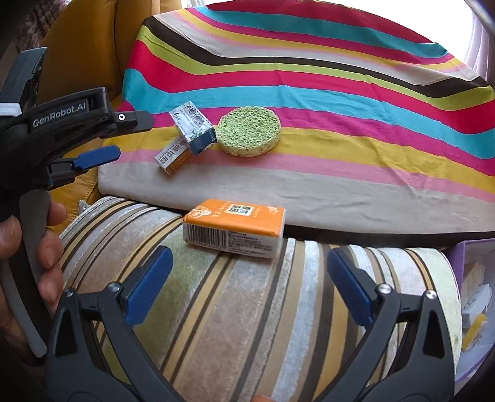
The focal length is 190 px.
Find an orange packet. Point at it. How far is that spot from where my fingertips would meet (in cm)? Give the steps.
Where the fingertips would meet: pixel (251, 245), depth ~ 12.9 cm
Orange packet: pixel (235, 225), depth ~ 12.9 cm
Ahead = object depth - fingertip depth = 12.9 - 12.9 = 0.0 cm
Right of the fingertips ~ -1.1 cm
Down from the fingertips ~ -1.4 cm
Straight-line distance = sqrt(ahead**2 + right**2 + down**2) = sqrt(0.0**2 + (-1.1)**2 + (-1.4)**2) = 1.8 cm
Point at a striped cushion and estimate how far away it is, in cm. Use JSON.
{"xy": [247, 309], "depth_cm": 10.0}
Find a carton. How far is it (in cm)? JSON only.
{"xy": [193, 126], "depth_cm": 19.5}
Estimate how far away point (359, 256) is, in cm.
13.4
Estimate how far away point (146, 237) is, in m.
0.148
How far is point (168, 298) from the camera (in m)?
0.104
